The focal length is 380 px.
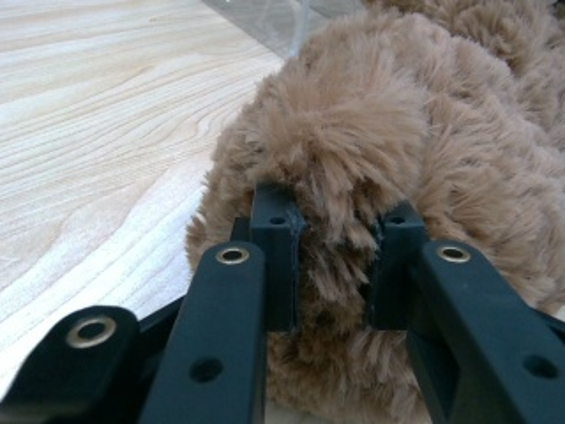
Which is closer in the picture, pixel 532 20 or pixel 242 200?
pixel 242 200

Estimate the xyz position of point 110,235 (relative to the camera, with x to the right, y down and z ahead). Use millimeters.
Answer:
(-81, 11, 183)

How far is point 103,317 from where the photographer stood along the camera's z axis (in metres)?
0.065

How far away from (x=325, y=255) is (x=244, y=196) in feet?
0.093

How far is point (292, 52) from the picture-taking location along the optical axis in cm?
32.2

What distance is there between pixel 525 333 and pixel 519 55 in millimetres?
130

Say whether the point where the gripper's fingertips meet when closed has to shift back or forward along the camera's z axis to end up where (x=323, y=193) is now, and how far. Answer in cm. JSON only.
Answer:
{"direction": "back", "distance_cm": 1.9}

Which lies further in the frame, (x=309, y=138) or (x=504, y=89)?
(x=504, y=89)

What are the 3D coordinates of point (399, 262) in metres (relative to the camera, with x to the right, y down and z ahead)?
(0.026, 0.011, 0.085)

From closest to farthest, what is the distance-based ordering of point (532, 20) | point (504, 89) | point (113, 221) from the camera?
point (504, 89) < point (532, 20) < point (113, 221)

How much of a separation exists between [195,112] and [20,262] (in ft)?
0.449

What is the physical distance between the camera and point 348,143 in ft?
0.290

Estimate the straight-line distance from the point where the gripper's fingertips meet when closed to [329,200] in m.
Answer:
0.020

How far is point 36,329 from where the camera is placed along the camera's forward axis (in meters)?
0.149

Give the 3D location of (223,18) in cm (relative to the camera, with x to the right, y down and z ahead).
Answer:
(-5.5, -18.0, 35.7)

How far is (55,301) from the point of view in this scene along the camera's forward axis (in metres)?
0.158

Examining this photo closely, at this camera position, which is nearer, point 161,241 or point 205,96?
point 161,241

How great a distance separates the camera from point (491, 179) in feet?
0.321

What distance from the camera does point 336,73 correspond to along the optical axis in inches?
3.99

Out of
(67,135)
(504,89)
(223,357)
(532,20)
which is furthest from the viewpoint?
(67,135)

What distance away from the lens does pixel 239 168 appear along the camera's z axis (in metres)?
0.104

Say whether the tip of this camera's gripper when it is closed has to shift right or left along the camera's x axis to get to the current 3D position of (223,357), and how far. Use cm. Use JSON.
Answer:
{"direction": "left", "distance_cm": 1.7}

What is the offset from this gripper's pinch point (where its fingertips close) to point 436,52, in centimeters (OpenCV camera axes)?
(3.7, -4.3, 0.5)

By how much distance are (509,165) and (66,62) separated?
11.13 inches

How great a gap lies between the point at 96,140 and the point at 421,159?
0.192m

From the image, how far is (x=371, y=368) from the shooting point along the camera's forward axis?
9.9cm

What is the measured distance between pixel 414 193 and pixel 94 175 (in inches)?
6.80
